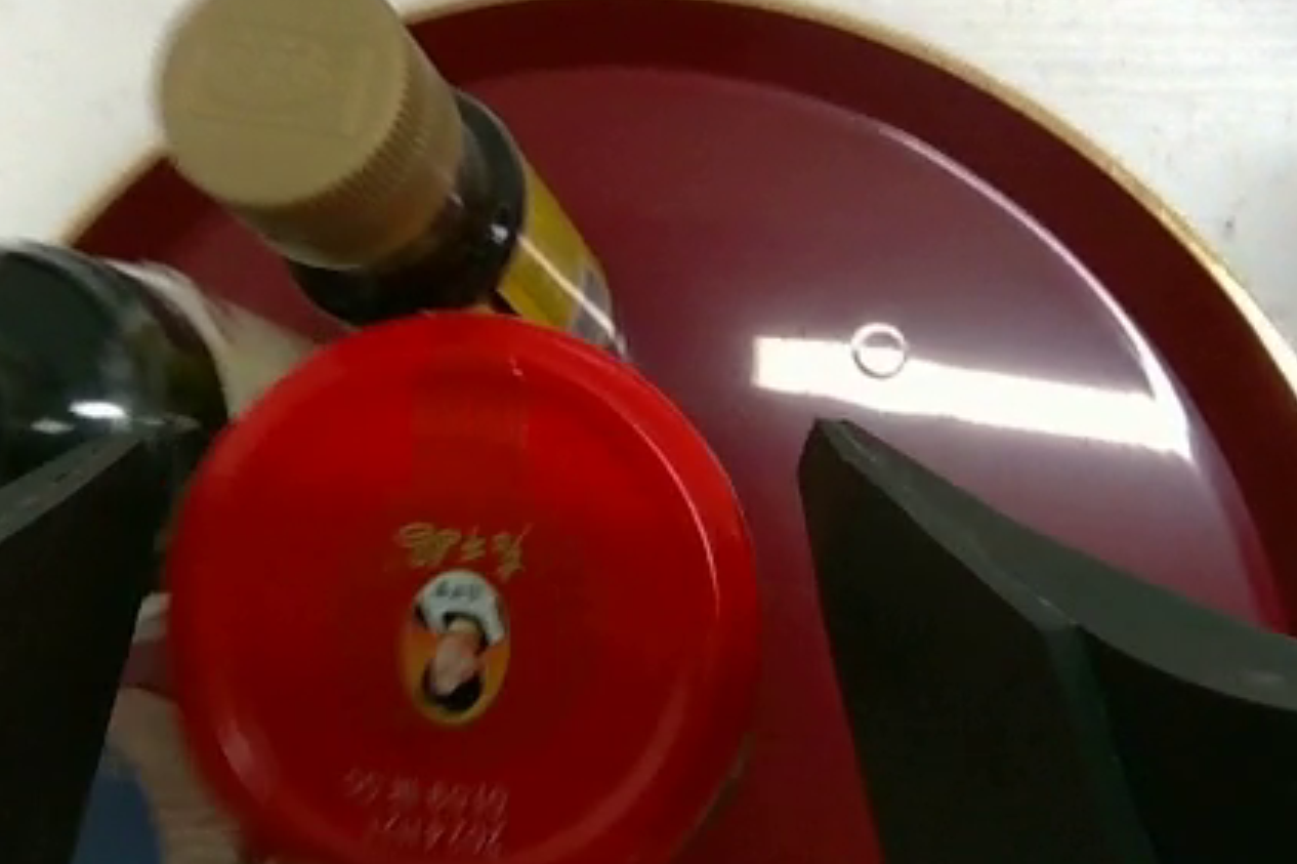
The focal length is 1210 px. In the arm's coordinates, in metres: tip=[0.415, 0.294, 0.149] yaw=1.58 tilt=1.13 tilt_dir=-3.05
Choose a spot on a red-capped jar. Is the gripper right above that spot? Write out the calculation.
Red-capped jar: pixel (453, 674)
Going straight down, the gripper lands at: (475, 456)
Gap right in the image ≈ 0.002 m
Gap up in the image ≈ -0.025 m
Image right, in the arm's axes = (cos(yaw), sin(yaw)) = (cos(1.58), sin(1.58)) = (-0.009, 1.000)
Image up, in the arm's axes = (-sin(yaw), cos(yaw)) = (-1.000, -0.009)
Move = gap right × image right + gap up × image up = 0.002 × (-0.009, 1.000) + (-0.025) × (-1.000, -0.009) = (0.025, 0.002) m
Goal = tip + move = (0.415, 0.294) + (0.025, 0.002) = (0.440, 0.296) m
Length of the move = √(0.025² + 0.002²) = 0.025 m
Lined up (within 0.02 m)? 0.025 ≥ 0.02, so no
